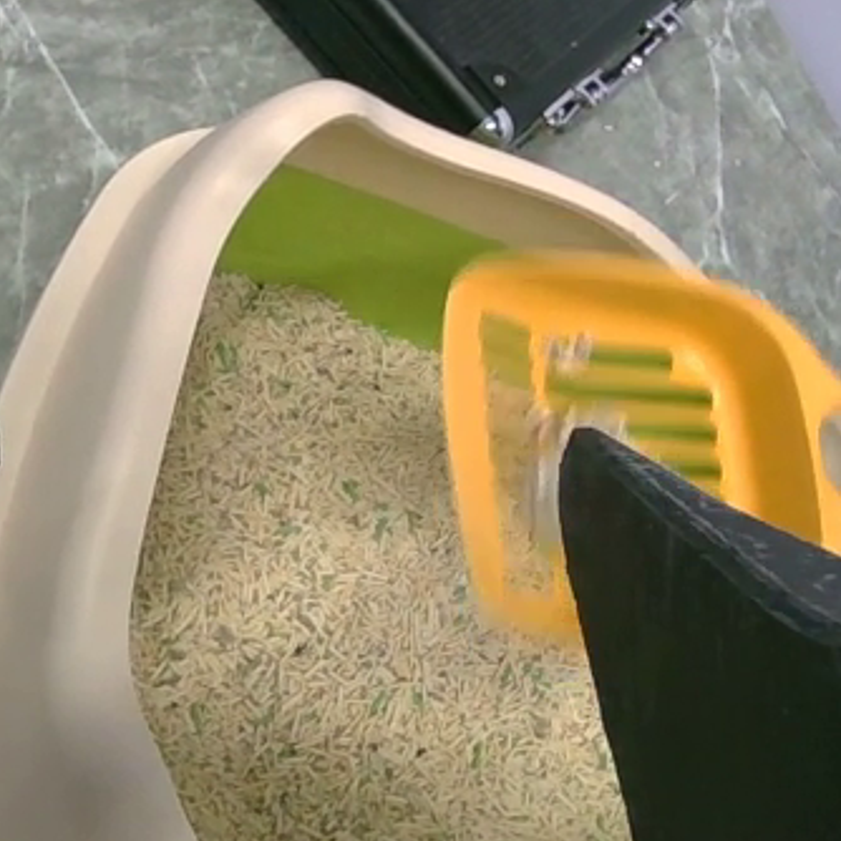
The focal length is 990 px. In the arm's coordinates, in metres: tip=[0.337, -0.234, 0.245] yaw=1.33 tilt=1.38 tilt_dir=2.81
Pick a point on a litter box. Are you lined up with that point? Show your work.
Litter box: pixel (46, 817)
Spot straight below the gripper: (120, 565)
Gap right in the picture ≈ -0.005 m
Gap up in the picture ≈ -0.051 m
Picture right, in the arm's axes = (cos(yaw), sin(yaw)) = (cos(1.33), sin(1.33)) = (0.238, 0.971)
Picture up, in the arm's axes = (-sin(yaw), cos(yaw)) = (-0.971, 0.238)
Move = gap right × picture right + gap up × picture up = -0.005 × (0.238, 0.971) + (-0.051) × (-0.971, 0.238) = (0.048, -0.017) m
Target = tip + move = (0.337, -0.234) + (0.048, -0.017) = (0.385, -0.251) m
Length of the move = √(0.048² + (-0.017)²) = 0.051 m
Lined up (within 0.02 m)? 0.051 ≥ 0.02, so no
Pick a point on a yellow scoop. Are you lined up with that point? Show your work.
Yellow scoop: pixel (666, 358)
Spot straight below the gripper: (120, 565)
Gap right in the picture ≈ 0.149 m
Gap up in the picture ≈ 0.073 m
Picture right, in the arm's axes = (cos(yaw), sin(yaw)) = (cos(1.33), sin(1.33)) = (0.238, 0.971)
Picture up, in the arm's axes = (-sin(yaw), cos(yaw)) = (-0.971, 0.238)
Move = gap right × picture right + gap up × picture up = 0.149 × (0.238, 0.971) + 0.073 × (-0.971, 0.238) = (-0.035, 0.162) m
Target = tip + move = (0.337, -0.234) + (-0.035, 0.162) = (0.302, -0.072) m
Length of the move = √((-0.035)² + 0.162²) = 0.166 m
Lined up (within 0.02 m)? 0.166 ≥ 0.02, so no
